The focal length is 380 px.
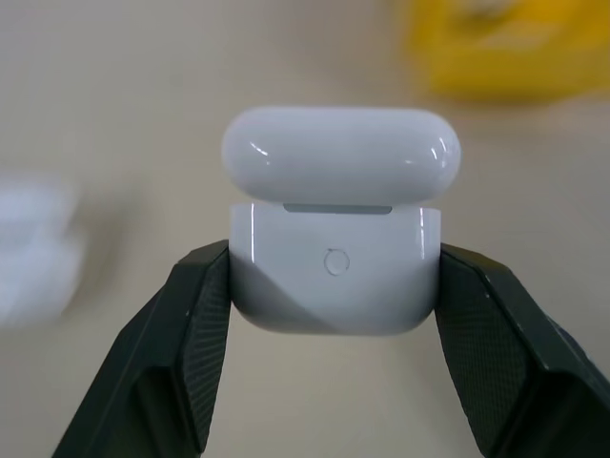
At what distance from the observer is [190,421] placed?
6.4 cm

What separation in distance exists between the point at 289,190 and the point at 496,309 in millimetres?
46

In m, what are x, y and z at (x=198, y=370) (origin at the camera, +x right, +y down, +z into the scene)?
(-0.019, 0.025, 0.067)

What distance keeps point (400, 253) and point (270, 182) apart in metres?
0.034

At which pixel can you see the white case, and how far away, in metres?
(336,277), 0.086 metres

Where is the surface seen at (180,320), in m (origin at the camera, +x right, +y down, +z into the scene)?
(-0.021, 0.015, 0.065)

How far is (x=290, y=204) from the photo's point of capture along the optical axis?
8.8 centimetres

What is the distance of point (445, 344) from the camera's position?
87mm

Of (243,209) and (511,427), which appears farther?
(243,209)

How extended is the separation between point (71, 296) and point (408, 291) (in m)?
0.173

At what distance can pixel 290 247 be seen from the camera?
8.7 cm

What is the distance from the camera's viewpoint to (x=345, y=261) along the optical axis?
0.086 meters

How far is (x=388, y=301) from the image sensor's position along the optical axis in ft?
0.280

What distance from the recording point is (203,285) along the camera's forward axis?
74mm

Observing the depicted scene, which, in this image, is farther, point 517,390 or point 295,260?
point 295,260

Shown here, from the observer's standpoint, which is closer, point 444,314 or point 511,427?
point 511,427

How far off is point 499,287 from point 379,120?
0.041 meters

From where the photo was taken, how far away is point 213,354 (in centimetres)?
7.6
